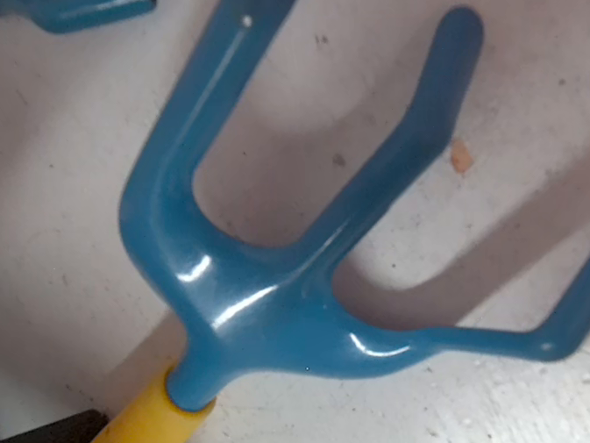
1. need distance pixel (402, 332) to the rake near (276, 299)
2.9 cm.
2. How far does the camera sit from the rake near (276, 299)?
12.9 cm.
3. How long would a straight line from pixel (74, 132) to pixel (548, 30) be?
12.1 cm.
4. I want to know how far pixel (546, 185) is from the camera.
10.8 cm.
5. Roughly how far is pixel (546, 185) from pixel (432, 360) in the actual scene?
4.6 cm.
